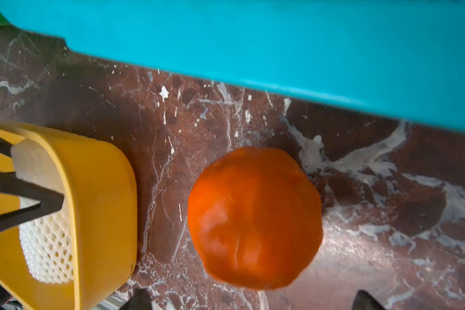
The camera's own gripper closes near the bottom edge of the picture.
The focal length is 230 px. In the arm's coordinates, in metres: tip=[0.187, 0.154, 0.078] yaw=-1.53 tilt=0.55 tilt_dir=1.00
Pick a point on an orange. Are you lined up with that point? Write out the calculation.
Orange: pixel (254, 217)
Where the gripper would land: (261, 284)
Gap right in the picture ≈ -0.003 m
Gap up in the picture ≈ 0.029 m
Picture right, in the arm's axes = (cos(yaw), sin(yaw)) = (cos(-1.53), sin(-1.53)) = (0.041, -0.999)
Picture up, in the arm's axes = (-sin(yaw), cos(yaw)) = (0.999, 0.041)
Move = gap right * picture right + gap up * picture up = -0.003 * (0.041, -0.999) + 0.029 * (0.999, 0.041) = (0.029, 0.004) m
Target = tip + move = (0.187, 0.154) + (0.029, 0.004) = (0.216, 0.158) m
Distance to move = sqrt(0.029^2 + 0.004^2) = 0.029 m
Lined up (within 0.02 m)? 0.029 >= 0.02, so no
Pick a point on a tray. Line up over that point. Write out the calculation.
Tray: pixel (100, 211)
Where the gripper would land: (261, 284)
Gap right in the picture ≈ -0.147 m
Gap up in the picture ≈ 0.004 m
Picture right, in the arm's axes = (cos(yaw), sin(yaw)) = (cos(-1.53), sin(-1.53)) = (0.041, -0.999)
Picture up, in the arm's axes = (-sin(yaw), cos(yaw)) = (0.999, 0.041)
Move = gap right * picture right + gap up * picture up = -0.147 * (0.041, -0.999) + 0.004 * (0.999, 0.041) = (-0.002, 0.147) m
Target = tip + move = (0.187, 0.154) + (-0.002, 0.147) = (0.185, 0.301) m
Distance to move = sqrt((-0.002)^2 + 0.147^2) = 0.147 m
Lined up already (within 0.02 m)? 0.147 >= 0.02, so no
